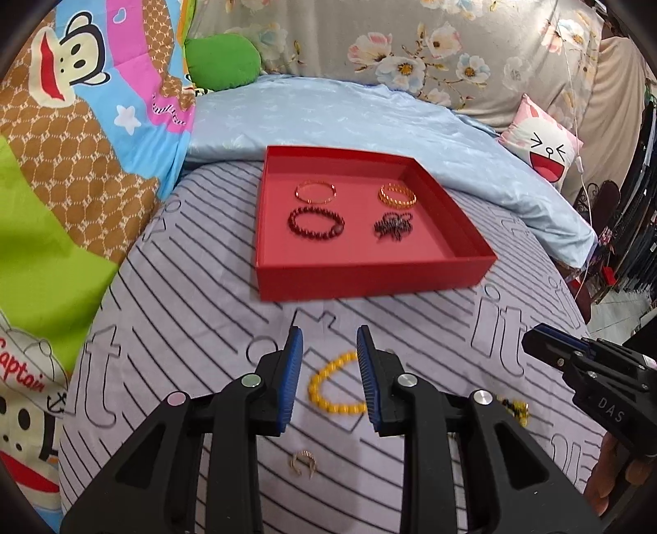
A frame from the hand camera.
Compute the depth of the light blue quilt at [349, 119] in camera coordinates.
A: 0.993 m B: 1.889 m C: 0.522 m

C

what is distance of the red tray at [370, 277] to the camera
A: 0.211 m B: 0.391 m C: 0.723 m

A

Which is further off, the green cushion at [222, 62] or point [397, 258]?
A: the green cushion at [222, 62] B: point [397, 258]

A

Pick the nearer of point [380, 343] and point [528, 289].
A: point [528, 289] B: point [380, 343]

B

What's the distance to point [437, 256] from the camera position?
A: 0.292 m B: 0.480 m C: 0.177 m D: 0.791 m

A

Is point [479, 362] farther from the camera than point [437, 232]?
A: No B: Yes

A

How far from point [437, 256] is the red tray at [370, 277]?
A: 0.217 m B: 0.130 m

B

